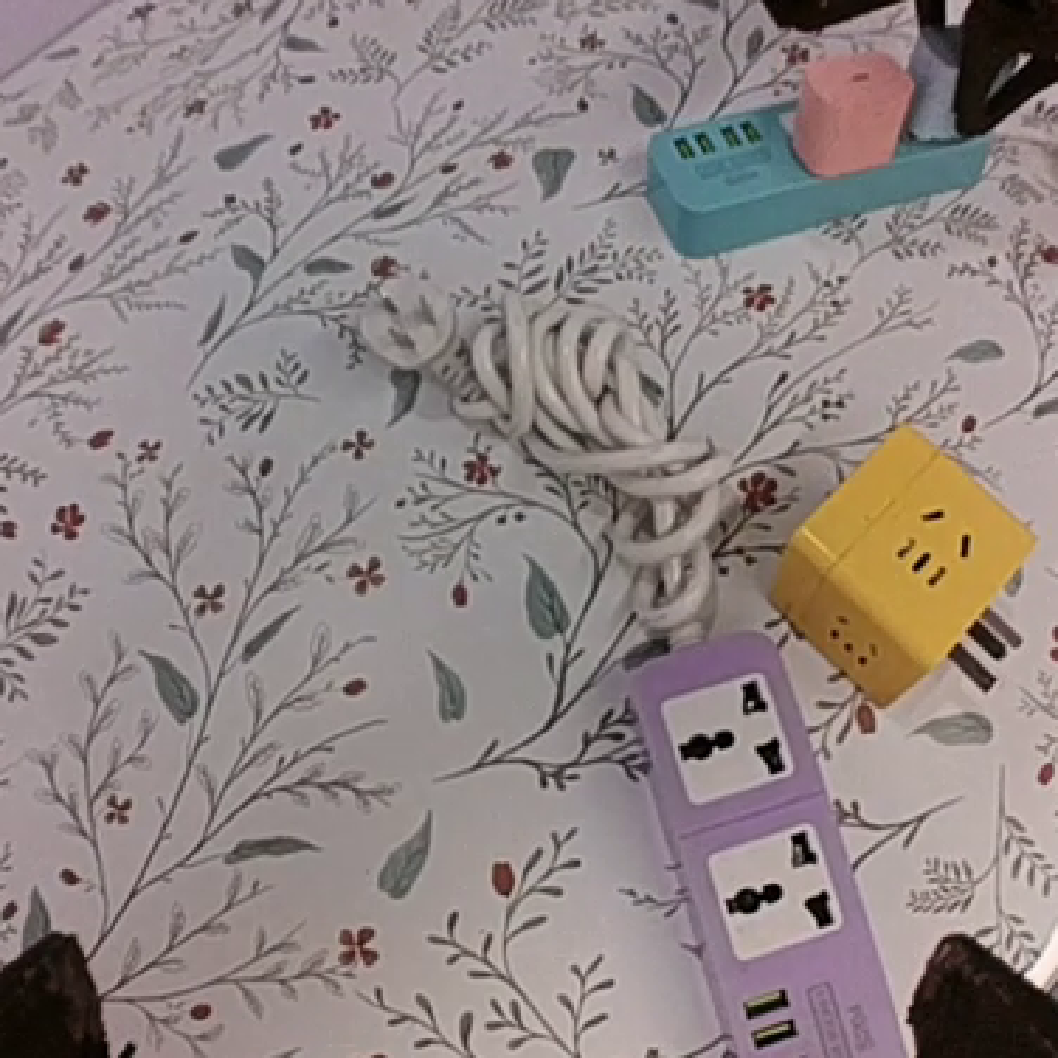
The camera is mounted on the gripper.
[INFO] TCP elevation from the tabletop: 22 centimetres
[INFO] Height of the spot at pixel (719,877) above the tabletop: 3 centimetres
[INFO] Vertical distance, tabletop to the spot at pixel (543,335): 4 centimetres
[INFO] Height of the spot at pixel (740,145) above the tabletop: 3 centimetres
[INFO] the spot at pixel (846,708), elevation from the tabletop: 0 centimetres
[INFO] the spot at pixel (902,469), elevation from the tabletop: 6 centimetres
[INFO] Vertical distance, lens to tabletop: 32 centimetres
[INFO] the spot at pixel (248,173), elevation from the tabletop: 0 centimetres
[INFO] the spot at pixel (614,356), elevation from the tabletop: 4 centimetres
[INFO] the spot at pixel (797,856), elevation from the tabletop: 3 centimetres
